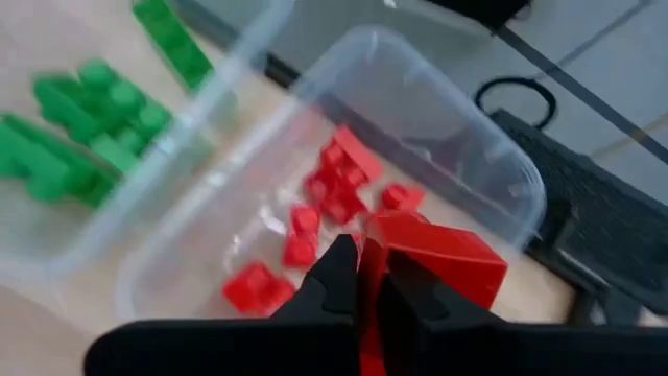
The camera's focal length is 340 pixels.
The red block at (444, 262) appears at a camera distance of 3 inches.
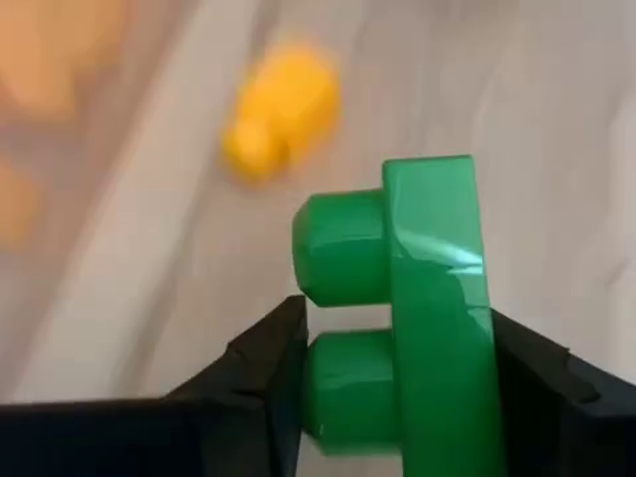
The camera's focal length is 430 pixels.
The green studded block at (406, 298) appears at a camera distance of 3 inches.
